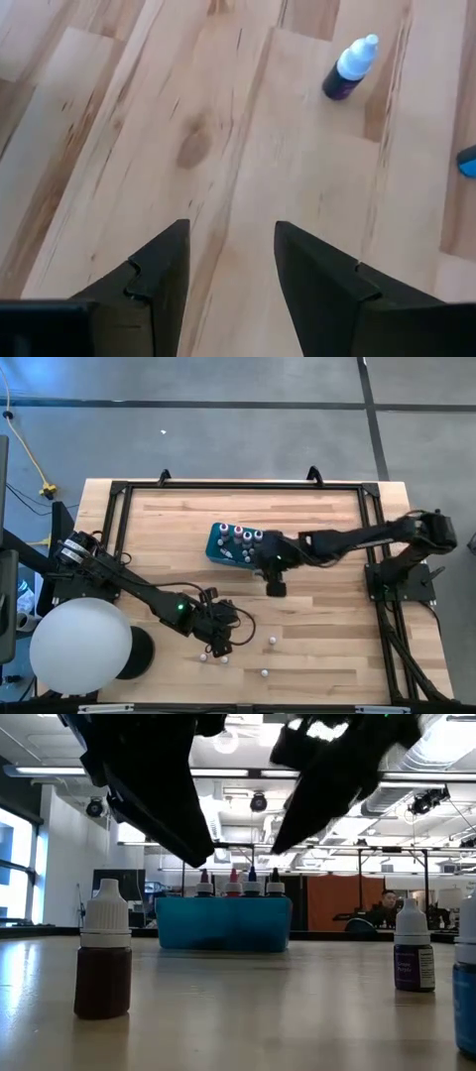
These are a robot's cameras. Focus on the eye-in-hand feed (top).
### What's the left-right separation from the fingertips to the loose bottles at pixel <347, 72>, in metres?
0.069 metres to the right

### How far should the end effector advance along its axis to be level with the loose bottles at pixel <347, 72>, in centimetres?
roughly 9.6 centimetres

